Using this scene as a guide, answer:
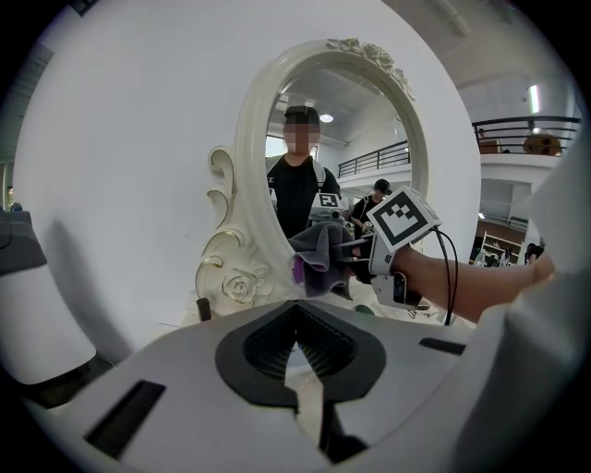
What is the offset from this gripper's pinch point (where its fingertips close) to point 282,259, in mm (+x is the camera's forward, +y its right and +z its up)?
(132, -30, 11)

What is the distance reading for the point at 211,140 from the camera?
175mm

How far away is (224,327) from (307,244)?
0.718 ft

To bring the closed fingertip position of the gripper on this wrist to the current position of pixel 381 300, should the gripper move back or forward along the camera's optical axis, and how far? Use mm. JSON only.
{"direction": "forward", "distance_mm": 70}

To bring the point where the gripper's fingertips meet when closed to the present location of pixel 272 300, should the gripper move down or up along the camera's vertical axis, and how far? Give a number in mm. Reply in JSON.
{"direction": "down", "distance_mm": 83}

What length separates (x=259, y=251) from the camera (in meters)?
0.238

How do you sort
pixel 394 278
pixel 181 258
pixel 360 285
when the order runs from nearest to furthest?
pixel 394 278, pixel 181 258, pixel 360 285

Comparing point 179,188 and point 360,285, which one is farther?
point 360,285

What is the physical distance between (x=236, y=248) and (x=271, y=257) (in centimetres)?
6.2

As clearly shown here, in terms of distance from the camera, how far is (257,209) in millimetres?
214

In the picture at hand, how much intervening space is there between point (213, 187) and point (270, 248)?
0.135 meters

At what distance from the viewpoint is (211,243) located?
0.215m

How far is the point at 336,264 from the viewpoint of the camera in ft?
0.827

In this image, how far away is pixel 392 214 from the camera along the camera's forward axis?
156 mm

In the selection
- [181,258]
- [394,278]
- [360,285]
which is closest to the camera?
[394,278]

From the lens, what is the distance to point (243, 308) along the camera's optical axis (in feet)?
0.813

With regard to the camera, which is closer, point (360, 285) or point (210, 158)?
point (210, 158)

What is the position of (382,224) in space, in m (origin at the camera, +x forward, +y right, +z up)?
(0.165, 0.115, 0.014)

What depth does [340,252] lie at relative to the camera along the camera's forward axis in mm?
239

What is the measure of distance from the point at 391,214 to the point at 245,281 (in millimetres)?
248

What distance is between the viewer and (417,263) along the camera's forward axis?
15.9 cm

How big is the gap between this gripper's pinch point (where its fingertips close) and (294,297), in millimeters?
191

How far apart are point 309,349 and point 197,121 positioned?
1.065 ft

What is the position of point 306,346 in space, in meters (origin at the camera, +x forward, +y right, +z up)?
(0.089, 0.009, -0.085)

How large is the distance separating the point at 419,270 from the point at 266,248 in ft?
0.783

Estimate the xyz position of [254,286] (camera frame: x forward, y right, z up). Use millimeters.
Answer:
(249, -76, -98)
